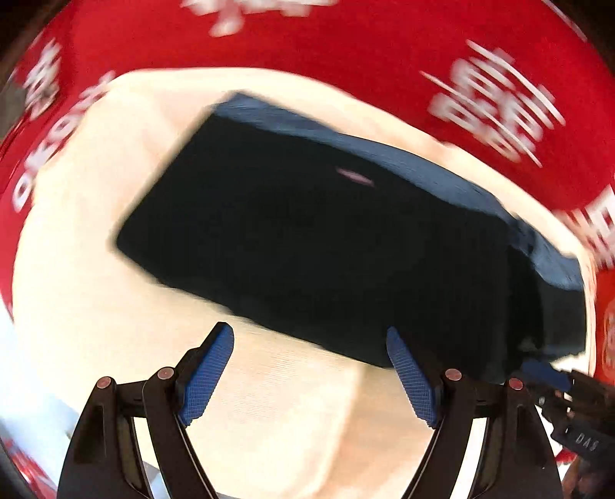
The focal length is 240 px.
Operator: Ranking the pants at pixel 327,246 and the spot at pixel 369,84 by distance from the camera, which comes out farther?
Robot: The spot at pixel 369,84
Operator: depth from camera for the spot at pixel 290,84
Robot: 22 centimeters
Operator: In this picture, how far from the camera is the spot at pixel 378,354?
Robot: 15 centimeters
